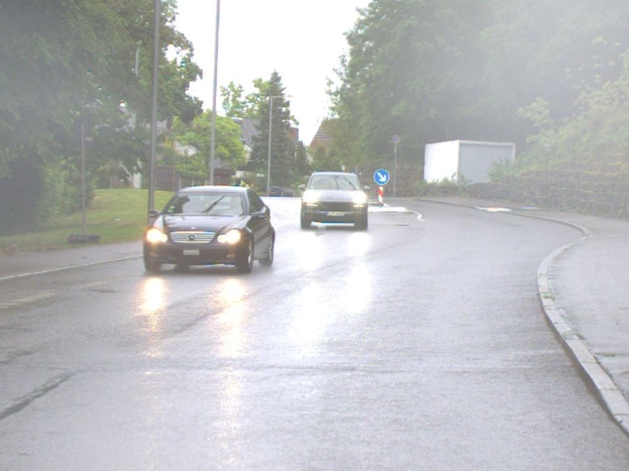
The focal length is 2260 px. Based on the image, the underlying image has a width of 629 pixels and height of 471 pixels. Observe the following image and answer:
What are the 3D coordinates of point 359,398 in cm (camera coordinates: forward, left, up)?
(1552, -31, -112)

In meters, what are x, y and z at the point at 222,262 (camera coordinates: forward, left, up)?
(36.28, 1.48, -0.42)

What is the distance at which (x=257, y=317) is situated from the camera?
24406 millimetres

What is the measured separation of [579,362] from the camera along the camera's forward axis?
1867 centimetres

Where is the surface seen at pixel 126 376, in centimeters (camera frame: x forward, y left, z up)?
(1726, 144, -107)

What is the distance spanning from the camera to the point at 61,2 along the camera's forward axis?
39.5m

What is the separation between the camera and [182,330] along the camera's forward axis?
72.6ft

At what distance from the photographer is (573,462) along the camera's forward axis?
12343 mm

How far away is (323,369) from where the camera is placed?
18.0 metres

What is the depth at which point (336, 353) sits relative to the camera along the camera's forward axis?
19368 millimetres

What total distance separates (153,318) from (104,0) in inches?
662

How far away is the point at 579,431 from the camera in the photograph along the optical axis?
13844 millimetres

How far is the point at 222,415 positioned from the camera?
1438 centimetres
